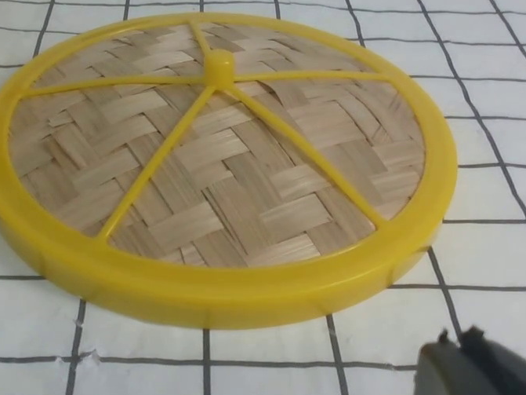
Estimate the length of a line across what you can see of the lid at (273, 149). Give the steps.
True size ≈ 19.1 cm
Edge pixels: (10, 126), (424, 163)
Size in pixels = sqrt((424 - 10)^2 + (163 - 126)^2) = 416 px
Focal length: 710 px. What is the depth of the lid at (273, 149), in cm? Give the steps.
Distance = focal length * true size / size in pixels = 710 * 19.1 / 416 = 32.6 cm
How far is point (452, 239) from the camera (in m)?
0.311
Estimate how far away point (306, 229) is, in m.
0.287
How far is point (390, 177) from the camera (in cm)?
30.8
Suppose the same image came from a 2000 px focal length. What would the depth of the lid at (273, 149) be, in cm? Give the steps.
Distance = focal length * true size / size in pixels = 2000 * 19.1 / 416 = 91.8 cm
